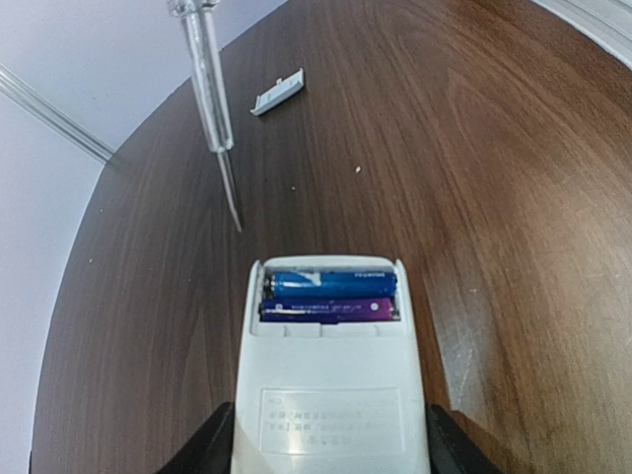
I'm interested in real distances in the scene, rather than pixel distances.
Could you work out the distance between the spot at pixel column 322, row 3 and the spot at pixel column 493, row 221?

approx. 36.7cm

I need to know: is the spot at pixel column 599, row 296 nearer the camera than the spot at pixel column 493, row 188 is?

yes

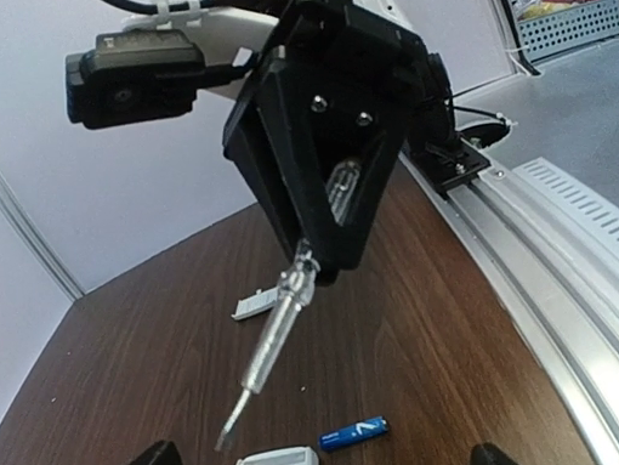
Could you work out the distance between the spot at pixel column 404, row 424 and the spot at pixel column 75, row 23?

approx. 76.7cm

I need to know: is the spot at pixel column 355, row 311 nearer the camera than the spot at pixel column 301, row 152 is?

no

